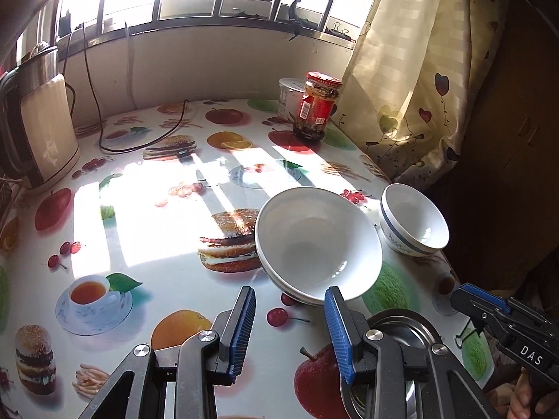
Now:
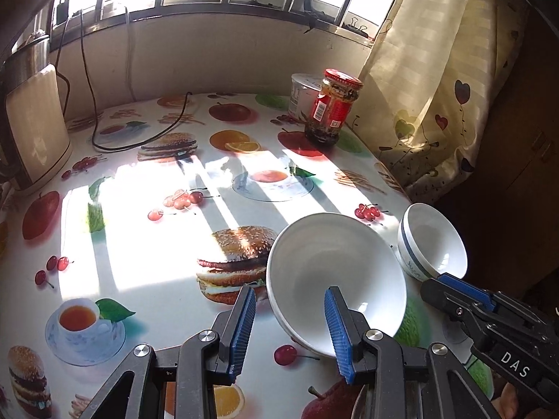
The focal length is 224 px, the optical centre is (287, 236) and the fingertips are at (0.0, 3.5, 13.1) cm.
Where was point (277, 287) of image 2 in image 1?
[267, 249]
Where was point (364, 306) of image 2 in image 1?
[344, 264]
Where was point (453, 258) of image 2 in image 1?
[434, 232]
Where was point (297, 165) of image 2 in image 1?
[286, 158]
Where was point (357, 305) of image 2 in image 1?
[339, 265]
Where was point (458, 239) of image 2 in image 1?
[438, 214]
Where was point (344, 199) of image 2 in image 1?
[330, 186]
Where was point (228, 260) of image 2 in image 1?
[225, 236]
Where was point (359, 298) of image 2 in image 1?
[340, 260]
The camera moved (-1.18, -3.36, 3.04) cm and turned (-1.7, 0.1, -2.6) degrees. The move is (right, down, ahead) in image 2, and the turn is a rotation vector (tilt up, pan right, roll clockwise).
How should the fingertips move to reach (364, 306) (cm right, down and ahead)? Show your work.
Same point in image 1: (344, 264)
Lens distortion: too large to triangulate
Depth by eye ≈ 16.6 cm
Right of the camera ≈ 6.1 cm
Down from the camera ≈ 5.5 cm
Offset = (right, down, depth) - fingertips = (6.1, 5.5, 16.6) - (0.0, 3.5, 13.1) = (6.1, 2.0, 3.5) cm
If I closed now, would that point be between the fingertips? no
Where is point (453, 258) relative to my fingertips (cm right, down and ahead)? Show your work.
Same point in image 1: (434, 232)
Lens distortion: too large to triangulate
Depth by eye ≈ 23.9 cm
Right of the camera ≈ 22.1 cm
Down from the camera ≈ 2.9 cm
Offset = (right, down, depth) - fingertips = (22.1, 2.9, 23.9) - (0.0, 3.5, 13.1) = (22.1, -0.6, 10.8) cm
If I closed now, would that point be between the fingertips? no
